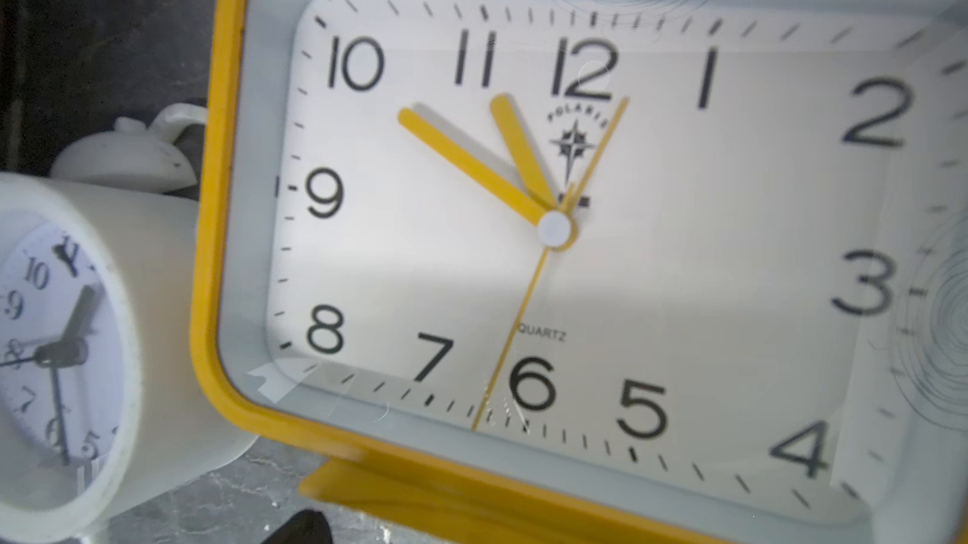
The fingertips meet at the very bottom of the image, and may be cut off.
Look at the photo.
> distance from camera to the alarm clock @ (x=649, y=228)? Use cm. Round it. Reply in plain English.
About 9 centimetres from the camera.
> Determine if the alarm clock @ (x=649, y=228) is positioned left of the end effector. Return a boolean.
false
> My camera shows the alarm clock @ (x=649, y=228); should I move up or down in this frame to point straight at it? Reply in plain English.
Go up to aim at the alarm clock @ (x=649, y=228).
